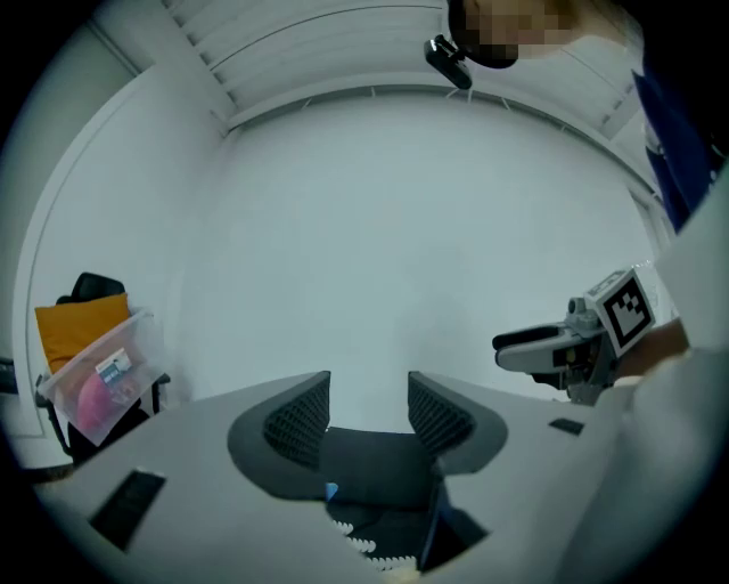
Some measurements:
Operator: Along the viewing direction, how far away is pixel (522, 257)?
Robot: about 22 inches
Operator: Could you check which is nearer to the camera, pixel (265, 256) or pixel (496, 256)?
Robot: pixel (496, 256)
Operator: What's the camera depth reading for pixel (224, 251)?
Robot: about 32 inches
Operator: what depth is pixel (219, 370) at
Robot: about 26 inches
Operator: How far is pixel (265, 256) located from pixel (496, 256)?
Robot: about 39 inches
Operator: Depth reading at pixel (285, 240)?
Robot: about 29 inches
Operator: What depth would a depth sensor at the camera report for pixel (286, 298)?
Robot: about 27 inches
